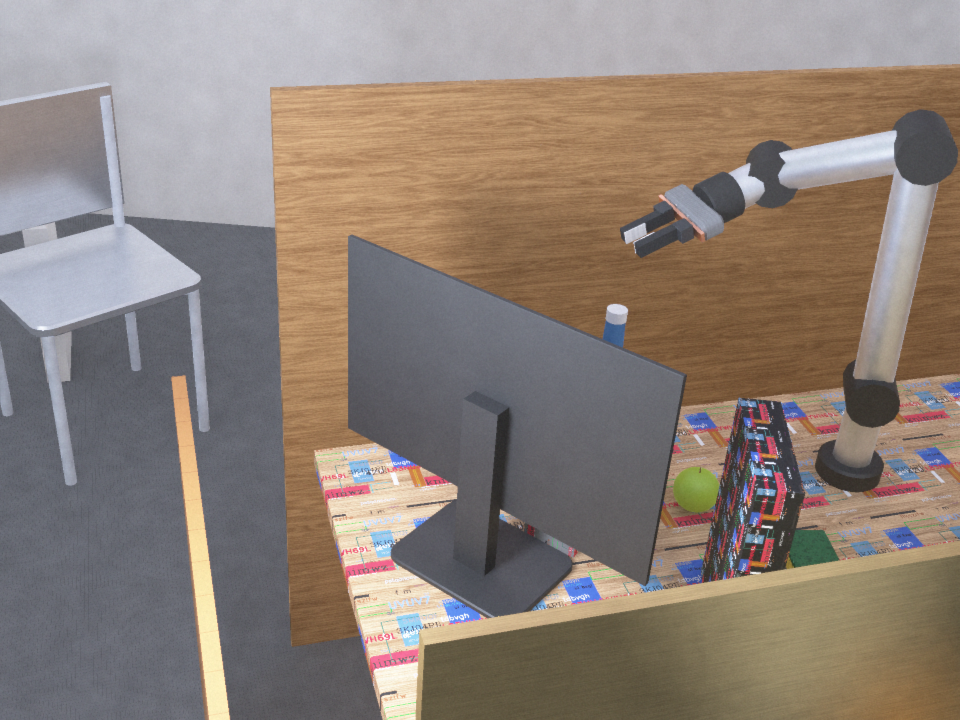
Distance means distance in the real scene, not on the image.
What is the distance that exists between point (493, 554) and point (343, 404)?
2.205 feet

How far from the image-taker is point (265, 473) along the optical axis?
2952 millimetres

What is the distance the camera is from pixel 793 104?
2086 millimetres

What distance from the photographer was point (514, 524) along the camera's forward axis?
5.536 ft

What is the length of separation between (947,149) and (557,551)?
29.83 inches

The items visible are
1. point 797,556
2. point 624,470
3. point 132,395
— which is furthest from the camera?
point 132,395

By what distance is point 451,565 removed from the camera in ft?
5.21

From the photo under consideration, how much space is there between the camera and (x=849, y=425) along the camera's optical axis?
1774 mm

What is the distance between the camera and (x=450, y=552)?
63.46 inches

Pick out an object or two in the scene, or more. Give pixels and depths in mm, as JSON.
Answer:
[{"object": "monitor", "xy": [507, 430], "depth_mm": 1471}]

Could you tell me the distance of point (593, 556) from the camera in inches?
57.66

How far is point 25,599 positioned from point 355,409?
4.219ft

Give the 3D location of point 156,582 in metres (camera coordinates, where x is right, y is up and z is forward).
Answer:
(-0.734, -0.505, 2.592)

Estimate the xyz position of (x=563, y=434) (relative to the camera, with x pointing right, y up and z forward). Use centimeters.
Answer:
(10.3, -9.2, 141.2)

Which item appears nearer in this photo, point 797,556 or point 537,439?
point 537,439

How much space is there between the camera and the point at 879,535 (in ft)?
5.63

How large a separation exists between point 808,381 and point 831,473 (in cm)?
69.3

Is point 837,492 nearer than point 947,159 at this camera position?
No
